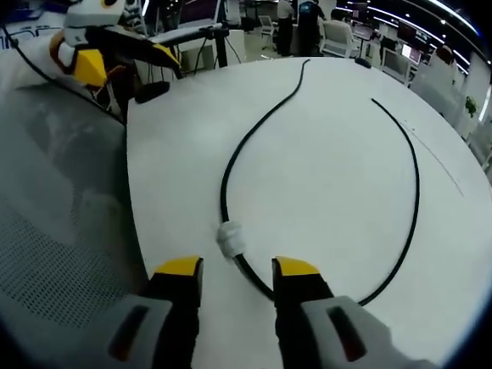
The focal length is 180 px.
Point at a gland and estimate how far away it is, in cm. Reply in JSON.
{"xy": [232, 237], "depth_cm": 15.4}
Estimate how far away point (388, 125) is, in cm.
28.1
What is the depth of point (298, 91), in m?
0.360
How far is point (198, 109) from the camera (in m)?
0.326
